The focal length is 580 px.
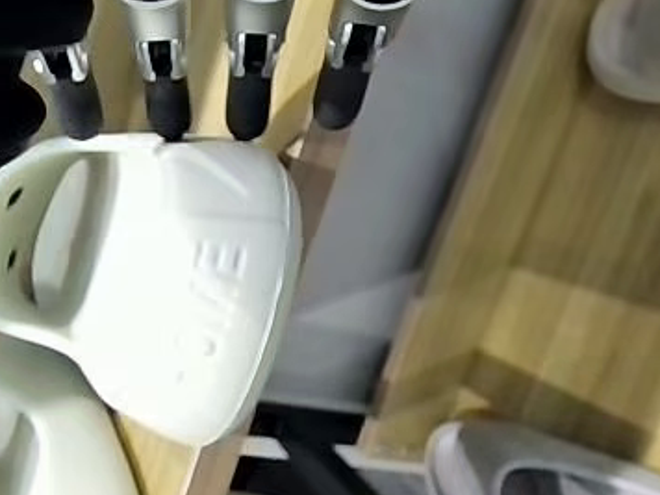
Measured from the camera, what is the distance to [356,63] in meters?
0.143

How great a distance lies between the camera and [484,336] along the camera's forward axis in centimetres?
50.3

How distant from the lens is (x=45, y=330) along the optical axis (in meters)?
0.184

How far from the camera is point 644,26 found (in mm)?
432

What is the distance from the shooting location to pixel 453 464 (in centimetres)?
38.8

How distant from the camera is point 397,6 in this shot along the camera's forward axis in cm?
12.4

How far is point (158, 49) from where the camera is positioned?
14.2cm

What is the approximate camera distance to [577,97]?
488mm

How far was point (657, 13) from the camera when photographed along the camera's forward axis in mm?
421
